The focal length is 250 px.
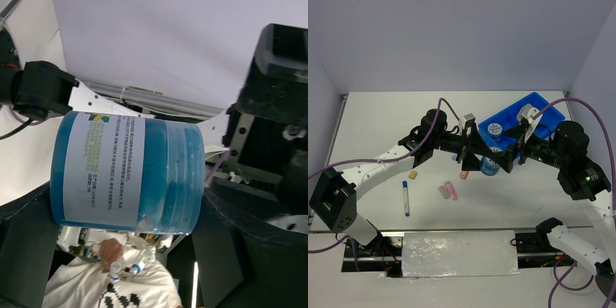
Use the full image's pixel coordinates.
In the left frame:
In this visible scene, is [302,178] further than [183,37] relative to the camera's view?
No

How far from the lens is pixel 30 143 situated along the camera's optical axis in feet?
2.039

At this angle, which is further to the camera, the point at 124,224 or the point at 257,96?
the point at 257,96

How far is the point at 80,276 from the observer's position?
1.147m

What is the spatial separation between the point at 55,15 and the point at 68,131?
619 millimetres

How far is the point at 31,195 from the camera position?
108mm

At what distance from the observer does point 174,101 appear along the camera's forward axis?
0.790 metres

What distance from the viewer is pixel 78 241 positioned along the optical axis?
1.252 metres

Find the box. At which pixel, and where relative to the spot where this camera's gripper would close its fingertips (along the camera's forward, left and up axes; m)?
(126, 176), offset (-0.039, -0.005, 0.008)

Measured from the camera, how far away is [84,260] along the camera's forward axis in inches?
48.60

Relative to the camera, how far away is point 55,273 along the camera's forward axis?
1150 mm

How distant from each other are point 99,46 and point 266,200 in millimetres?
612

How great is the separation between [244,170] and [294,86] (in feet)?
0.248

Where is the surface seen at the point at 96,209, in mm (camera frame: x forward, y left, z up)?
(112, 26, -25)

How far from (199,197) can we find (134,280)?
1.231 m

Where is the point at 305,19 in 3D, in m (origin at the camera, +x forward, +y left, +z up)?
(0.539, -0.311, 0.275)

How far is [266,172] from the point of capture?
21.7 centimetres

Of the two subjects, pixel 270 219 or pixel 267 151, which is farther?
pixel 267 151
